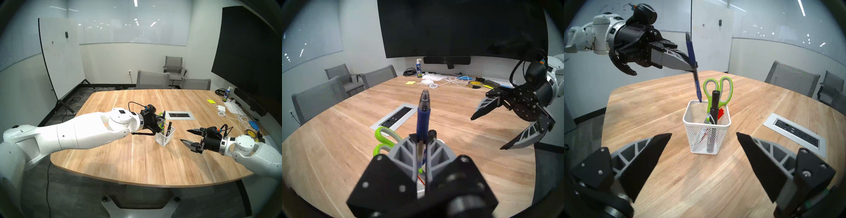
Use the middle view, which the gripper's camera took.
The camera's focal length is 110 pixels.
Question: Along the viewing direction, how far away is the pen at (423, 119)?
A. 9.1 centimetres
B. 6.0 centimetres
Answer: A

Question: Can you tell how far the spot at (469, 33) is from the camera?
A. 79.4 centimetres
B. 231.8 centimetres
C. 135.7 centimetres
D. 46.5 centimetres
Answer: A

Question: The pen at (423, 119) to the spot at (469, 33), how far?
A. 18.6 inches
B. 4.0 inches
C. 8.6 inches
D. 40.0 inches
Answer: D

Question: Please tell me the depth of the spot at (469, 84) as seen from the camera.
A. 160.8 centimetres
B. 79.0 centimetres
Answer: B

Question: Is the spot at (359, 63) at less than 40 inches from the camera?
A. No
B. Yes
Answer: A

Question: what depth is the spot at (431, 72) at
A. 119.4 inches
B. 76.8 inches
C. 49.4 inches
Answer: C

